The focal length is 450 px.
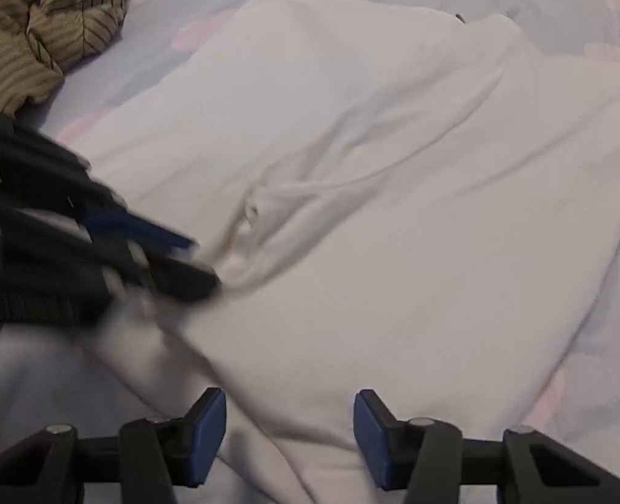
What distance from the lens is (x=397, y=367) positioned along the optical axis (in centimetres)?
18.4

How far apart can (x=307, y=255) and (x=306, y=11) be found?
0.228 m

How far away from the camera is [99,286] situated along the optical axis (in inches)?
4.76

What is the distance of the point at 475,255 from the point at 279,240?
0.314ft

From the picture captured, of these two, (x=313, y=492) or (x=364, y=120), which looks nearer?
(x=313, y=492)

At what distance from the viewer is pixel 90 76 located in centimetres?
36.9

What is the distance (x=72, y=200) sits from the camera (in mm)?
163

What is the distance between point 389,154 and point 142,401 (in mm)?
182

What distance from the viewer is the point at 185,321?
0.209 m

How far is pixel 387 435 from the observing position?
0.305ft

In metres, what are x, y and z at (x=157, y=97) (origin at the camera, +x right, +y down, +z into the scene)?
(-0.106, -0.111, 0.298)

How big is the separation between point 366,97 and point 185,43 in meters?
0.190

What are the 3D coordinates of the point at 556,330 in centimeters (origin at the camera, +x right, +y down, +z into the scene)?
(11.2, 3.3, 18.3)

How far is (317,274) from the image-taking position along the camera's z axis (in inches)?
8.46

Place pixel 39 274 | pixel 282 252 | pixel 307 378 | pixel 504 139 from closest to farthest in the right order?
pixel 39 274 → pixel 307 378 → pixel 282 252 → pixel 504 139

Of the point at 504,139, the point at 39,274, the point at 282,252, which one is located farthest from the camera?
the point at 504,139

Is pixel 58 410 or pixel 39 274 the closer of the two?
pixel 39 274

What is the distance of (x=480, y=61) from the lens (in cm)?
29.2

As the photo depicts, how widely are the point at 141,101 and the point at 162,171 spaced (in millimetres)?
86

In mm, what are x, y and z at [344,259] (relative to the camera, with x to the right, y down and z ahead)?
(16, 4, 217)

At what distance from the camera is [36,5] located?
36.2 centimetres

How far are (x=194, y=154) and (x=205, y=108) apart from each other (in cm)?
4.4

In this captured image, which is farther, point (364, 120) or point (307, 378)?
point (364, 120)
